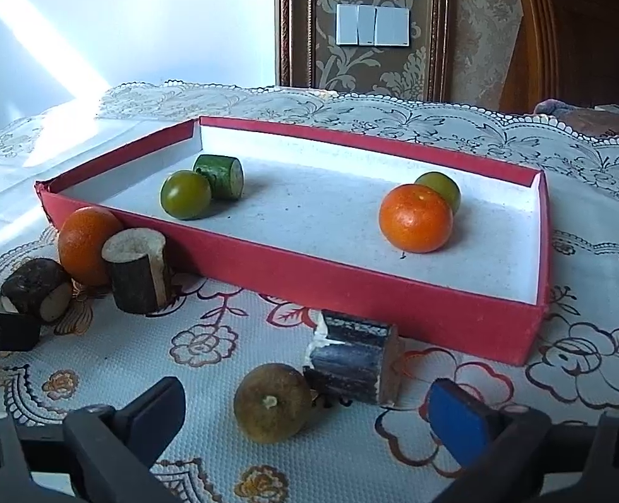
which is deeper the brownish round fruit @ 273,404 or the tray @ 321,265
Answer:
The tray
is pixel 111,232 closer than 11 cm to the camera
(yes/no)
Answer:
No
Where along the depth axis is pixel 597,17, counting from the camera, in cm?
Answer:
105.5 cm
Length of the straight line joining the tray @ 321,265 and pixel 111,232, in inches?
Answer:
4.6 in
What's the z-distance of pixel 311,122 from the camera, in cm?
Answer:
53.4 cm
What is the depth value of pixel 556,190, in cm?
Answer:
37.1 cm
